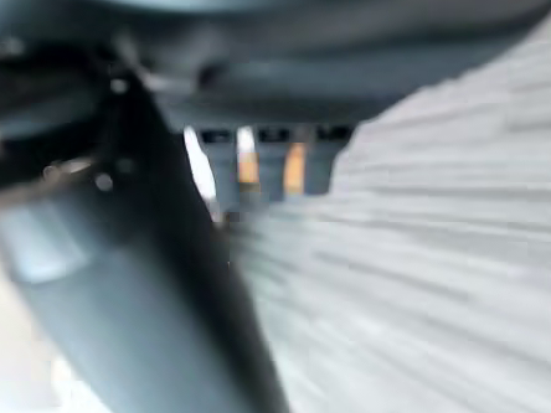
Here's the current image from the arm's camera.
the spot at pixel (x=289, y=103) observed depth: 3.1 in.
spatial distance the spot at pixel (x=400, y=135) to the spot at pixel (x=53, y=142): 34.5 in.
sensor-to-spot at pixel (x=400, y=135) distance: 34.0 in.
depth order the spot at pixel (x=322, y=30) vs the spot at pixel (x=348, y=238) - farther: The spot at pixel (x=348, y=238).
